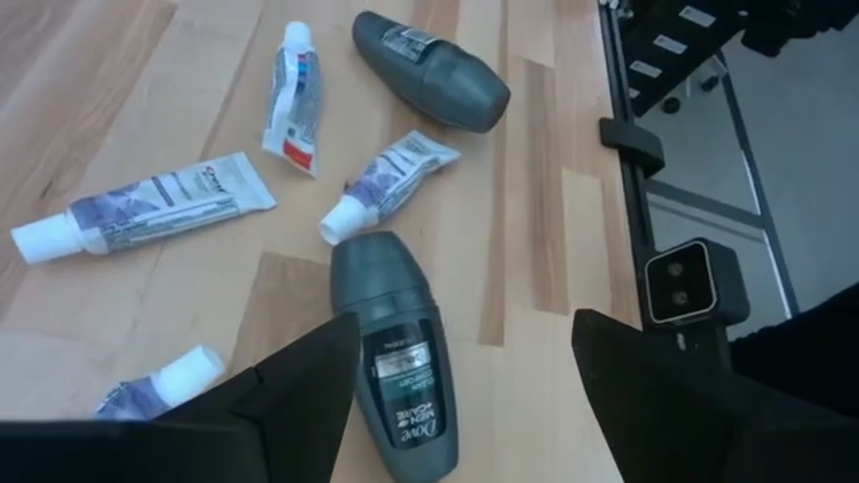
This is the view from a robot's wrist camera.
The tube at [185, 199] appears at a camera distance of 20.3 centimetres.
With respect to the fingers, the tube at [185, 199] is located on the left.
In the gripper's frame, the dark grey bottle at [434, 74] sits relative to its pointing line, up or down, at 6.3 centimetres up.
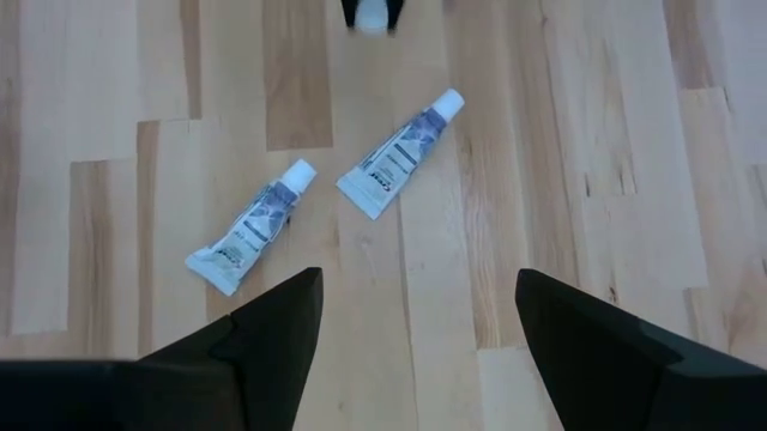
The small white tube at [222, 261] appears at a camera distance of 24.7 centimetres.
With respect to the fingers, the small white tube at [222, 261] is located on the left.
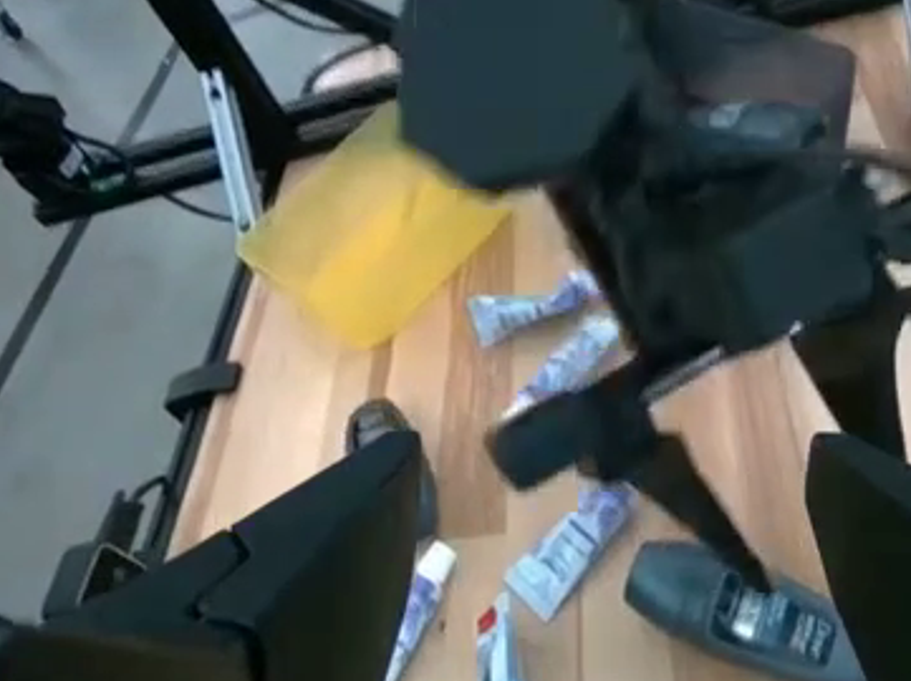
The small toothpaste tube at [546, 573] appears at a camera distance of 43.3 centimetres.
